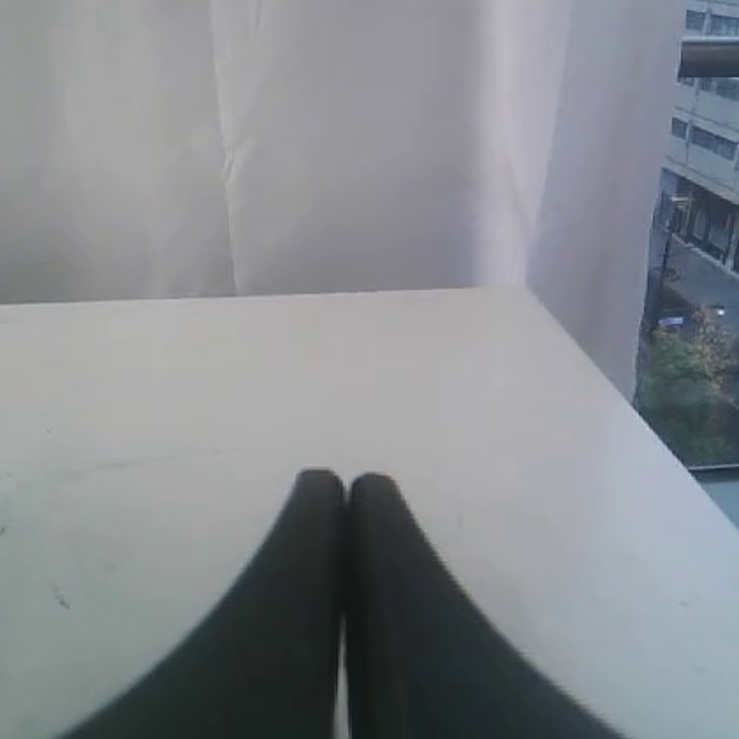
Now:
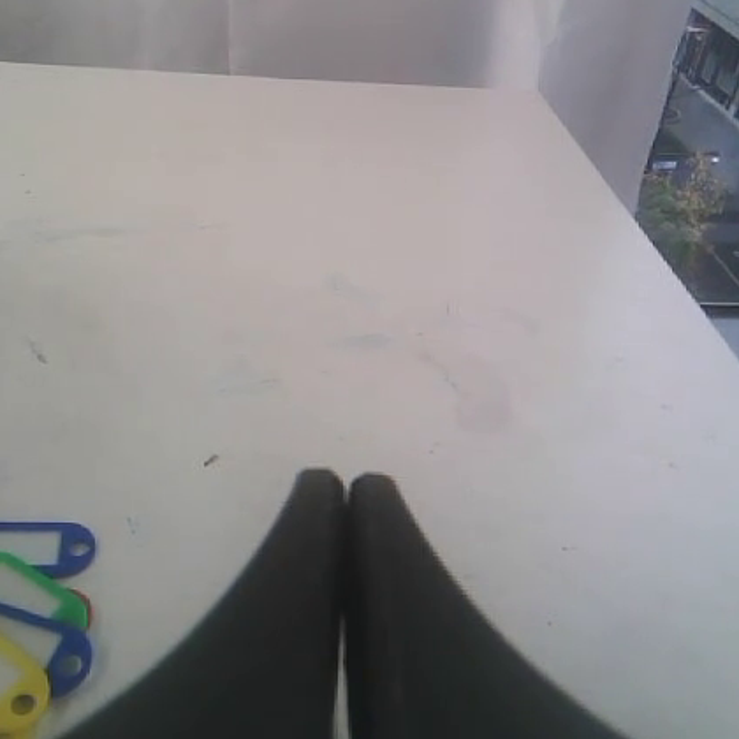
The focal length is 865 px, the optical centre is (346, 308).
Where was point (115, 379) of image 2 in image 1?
[131, 621]
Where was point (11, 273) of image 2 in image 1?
[32, 518]
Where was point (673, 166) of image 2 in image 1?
[679, 321]
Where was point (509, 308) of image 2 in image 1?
[514, 509]
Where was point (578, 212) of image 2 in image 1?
[573, 401]
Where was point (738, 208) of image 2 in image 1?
out of view
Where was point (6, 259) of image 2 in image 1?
[27, 504]
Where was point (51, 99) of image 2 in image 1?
[70, 336]
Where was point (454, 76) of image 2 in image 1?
[446, 273]
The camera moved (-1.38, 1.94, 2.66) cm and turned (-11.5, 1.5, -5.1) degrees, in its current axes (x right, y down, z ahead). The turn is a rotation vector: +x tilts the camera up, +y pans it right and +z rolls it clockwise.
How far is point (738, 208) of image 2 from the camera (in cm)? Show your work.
Match in image 1: out of view, so can't triangulate
Depth ≈ 217.6 cm
